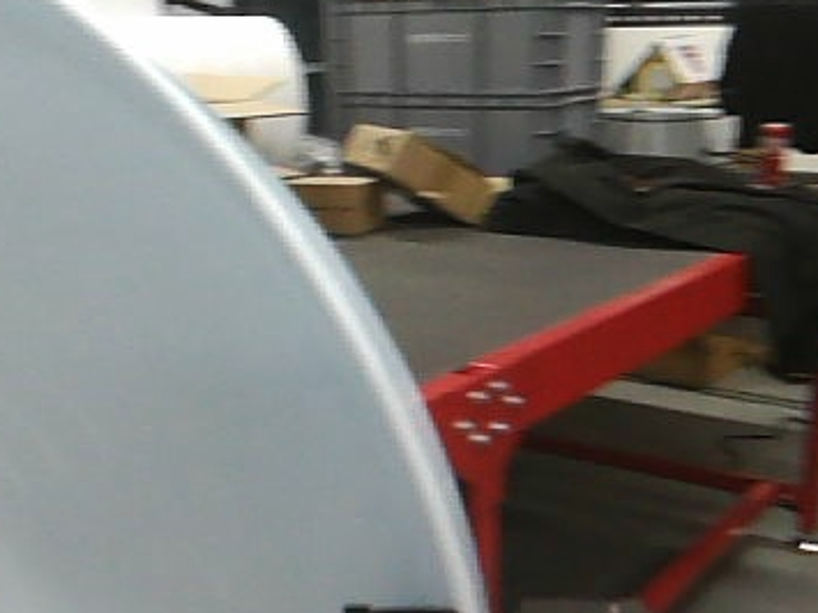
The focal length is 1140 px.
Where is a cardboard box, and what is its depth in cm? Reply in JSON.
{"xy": [399, 155], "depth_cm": 207.4}
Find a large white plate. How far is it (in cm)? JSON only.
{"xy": [93, 441], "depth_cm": 14.0}
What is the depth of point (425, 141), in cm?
209.8
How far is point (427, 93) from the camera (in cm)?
265.9
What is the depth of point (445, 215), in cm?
220.5
